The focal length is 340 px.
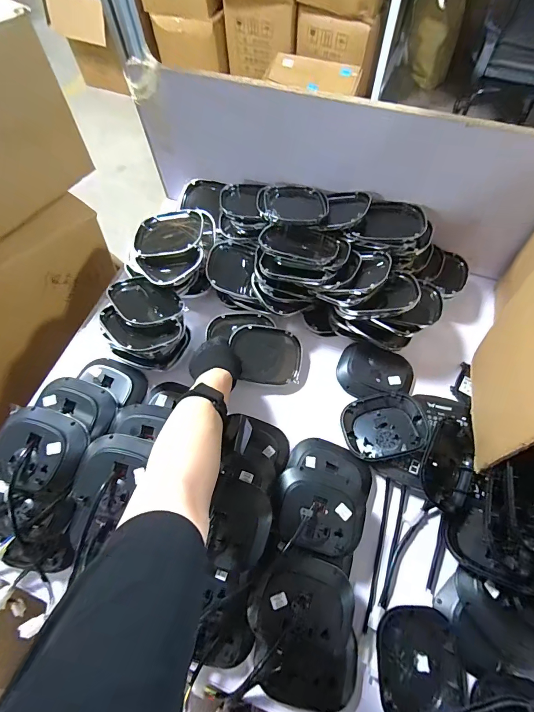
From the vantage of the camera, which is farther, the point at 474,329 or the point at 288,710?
the point at 474,329

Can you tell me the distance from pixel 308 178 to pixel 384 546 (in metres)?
0.819

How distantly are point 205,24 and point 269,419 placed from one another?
240.1 centimetres

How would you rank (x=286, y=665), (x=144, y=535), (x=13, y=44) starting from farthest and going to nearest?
(x=13, y=44) → (x=286, y=665) → (x=144, y=535)

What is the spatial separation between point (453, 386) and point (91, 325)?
2.477 feet

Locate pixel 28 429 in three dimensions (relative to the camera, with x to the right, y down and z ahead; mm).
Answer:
(-362, 112, 517)

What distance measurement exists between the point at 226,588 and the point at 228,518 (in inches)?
3.68

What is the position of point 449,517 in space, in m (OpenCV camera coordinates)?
(0.287, 0.255, 0.537)

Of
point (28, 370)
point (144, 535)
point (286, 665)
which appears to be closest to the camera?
point (144, 535)

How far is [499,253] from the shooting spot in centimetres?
71.3

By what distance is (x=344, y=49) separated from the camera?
1.774 meters

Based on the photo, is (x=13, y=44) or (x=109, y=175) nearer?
(x=13, y=44)

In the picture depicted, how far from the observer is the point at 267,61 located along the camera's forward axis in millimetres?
2016

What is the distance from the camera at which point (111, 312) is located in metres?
0.615

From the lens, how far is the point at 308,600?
468mm

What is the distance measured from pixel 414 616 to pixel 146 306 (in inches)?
27.58

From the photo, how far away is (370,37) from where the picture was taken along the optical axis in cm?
169.9

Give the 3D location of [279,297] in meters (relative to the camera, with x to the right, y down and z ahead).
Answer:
(0.024, -0.112, 0.651)

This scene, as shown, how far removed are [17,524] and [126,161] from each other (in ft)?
6.331

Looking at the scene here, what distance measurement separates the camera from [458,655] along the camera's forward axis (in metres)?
0.476

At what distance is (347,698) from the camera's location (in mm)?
457

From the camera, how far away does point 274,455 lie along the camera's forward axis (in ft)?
1.891

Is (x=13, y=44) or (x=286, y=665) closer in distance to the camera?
(x=286, y=665)
